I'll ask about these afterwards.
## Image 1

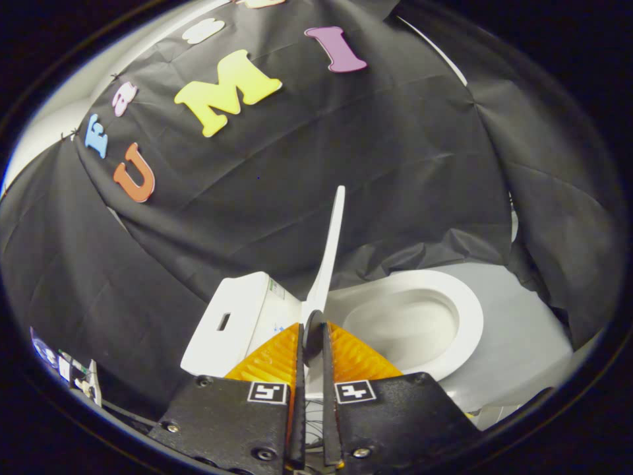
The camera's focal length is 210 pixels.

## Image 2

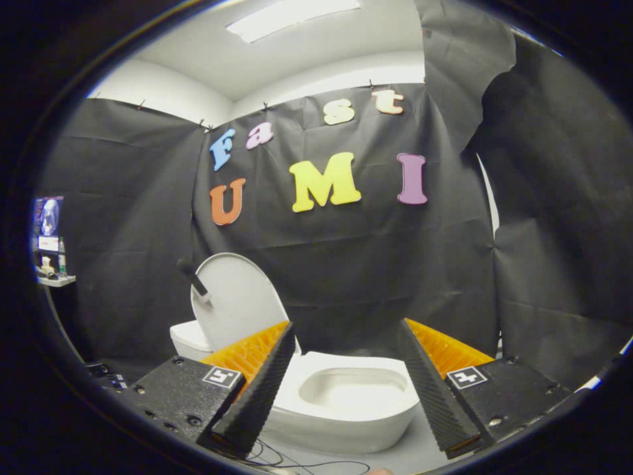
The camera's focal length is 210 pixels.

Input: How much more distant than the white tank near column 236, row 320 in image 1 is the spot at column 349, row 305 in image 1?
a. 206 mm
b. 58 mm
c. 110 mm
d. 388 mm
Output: c
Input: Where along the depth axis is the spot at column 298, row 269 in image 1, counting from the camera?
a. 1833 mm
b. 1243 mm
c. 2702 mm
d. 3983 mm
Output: b
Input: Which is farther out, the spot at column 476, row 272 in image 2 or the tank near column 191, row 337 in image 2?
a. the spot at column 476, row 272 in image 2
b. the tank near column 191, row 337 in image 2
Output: a
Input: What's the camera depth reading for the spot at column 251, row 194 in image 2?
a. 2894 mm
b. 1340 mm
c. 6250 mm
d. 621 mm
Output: b
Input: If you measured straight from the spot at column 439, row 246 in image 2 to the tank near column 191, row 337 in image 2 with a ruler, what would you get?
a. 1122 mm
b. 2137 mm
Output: a
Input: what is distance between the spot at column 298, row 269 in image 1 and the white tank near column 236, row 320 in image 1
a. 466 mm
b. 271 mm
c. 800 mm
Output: c
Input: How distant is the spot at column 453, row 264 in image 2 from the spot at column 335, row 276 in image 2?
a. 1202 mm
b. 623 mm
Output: b
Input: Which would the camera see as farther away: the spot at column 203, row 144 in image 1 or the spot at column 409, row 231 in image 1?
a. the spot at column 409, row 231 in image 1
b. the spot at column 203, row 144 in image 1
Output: a
